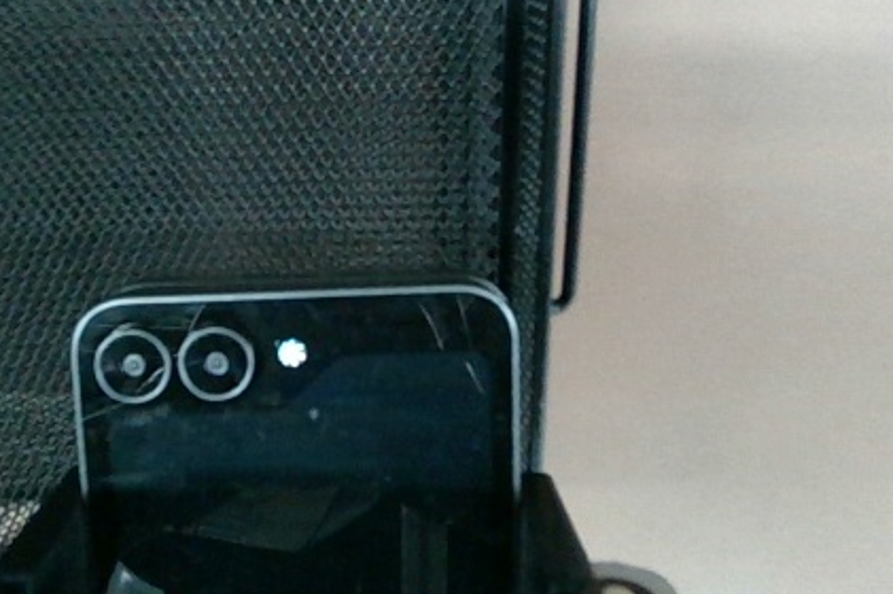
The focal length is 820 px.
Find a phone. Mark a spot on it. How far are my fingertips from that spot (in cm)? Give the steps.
Where the fingertips would meet: at (318, 503), depth ≈ 16.4 cm
Phone: at (298, 455), depth ≈ 14.3 cm
Ahead = object depth - fingertip depth = 14.3 - 16.4 = -2.1 cm
Right of the fingertips ≈ -0.2 cm
Down from the fingertips ≈ -1.6 cm
Total distance = sqrt(ahead^2 + right^2 + down^2) = sqrt((-2.1)^2 + (-0.2)^2 + (-1.6)^2) = 2.6 cm
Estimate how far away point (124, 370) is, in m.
0.140
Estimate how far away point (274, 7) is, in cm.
19.2
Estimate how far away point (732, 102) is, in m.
0.310
